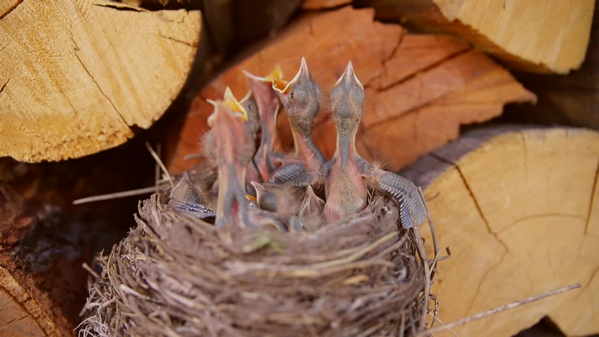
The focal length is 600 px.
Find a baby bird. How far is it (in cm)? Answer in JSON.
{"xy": [359, 168], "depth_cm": 22.8}
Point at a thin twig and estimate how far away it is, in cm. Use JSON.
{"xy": [500, 309], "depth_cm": 20.0}
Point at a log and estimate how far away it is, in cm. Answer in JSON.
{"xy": [388, 78], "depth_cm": 24.8}
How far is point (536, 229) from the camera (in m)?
0.248
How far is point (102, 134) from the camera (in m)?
0.225
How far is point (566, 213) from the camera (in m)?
0.250
